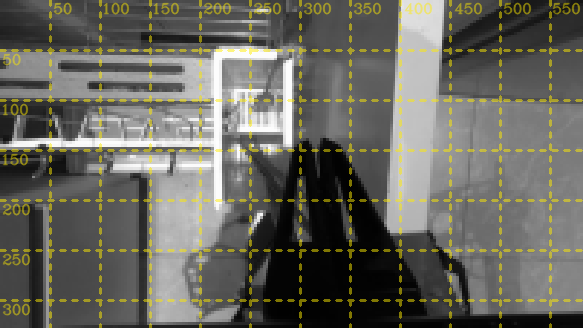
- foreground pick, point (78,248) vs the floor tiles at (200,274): point (78,248)
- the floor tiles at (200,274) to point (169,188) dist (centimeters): 26
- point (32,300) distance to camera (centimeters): 41
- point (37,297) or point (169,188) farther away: point (169,188)
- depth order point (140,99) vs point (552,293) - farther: point (552,293)
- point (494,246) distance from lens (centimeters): 97
